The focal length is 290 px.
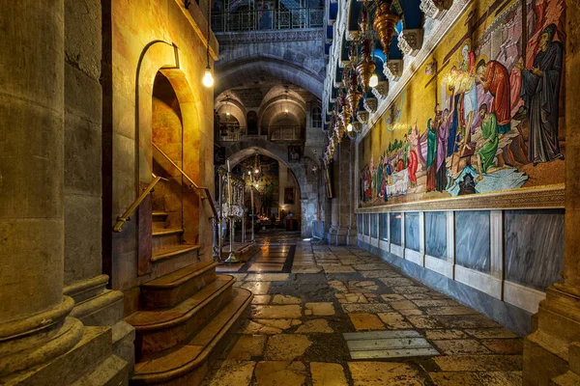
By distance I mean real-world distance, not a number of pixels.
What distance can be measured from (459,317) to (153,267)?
3637mm

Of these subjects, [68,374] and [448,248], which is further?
[448,248]

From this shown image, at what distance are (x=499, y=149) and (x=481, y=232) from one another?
1.09 metres

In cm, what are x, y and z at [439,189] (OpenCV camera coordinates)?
(253, -6, 495)

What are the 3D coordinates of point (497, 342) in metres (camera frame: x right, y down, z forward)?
(2.07, 1.49, 2.90)

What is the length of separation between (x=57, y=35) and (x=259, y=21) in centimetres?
1510

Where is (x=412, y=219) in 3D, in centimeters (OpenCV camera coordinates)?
(261, 57, 622)

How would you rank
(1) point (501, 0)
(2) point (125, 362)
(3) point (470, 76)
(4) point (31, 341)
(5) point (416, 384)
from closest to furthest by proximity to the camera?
(4) point (31, 341)
(2) point (125, 362)
(5) point (416, 384)
(1) point (501, 0)
(3) point (470, 76)

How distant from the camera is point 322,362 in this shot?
2557 millimetres

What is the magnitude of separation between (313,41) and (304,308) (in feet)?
41.9

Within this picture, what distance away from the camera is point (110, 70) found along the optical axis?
2.38 m

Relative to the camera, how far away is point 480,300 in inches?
147

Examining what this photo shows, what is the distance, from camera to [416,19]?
5.67 m

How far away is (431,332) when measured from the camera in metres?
3.16

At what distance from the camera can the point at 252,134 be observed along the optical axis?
19.7 metres

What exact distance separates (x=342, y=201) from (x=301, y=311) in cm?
970

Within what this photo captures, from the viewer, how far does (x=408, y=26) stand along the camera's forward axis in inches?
225

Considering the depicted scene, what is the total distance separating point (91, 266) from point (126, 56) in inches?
71.8

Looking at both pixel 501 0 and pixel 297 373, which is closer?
pixel 297 373

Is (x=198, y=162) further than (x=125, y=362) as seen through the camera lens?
Yes

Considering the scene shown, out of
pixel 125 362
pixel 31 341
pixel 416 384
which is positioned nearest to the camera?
pixel 31 341

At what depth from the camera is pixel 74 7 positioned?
1.85m

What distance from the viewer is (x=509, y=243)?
328cm
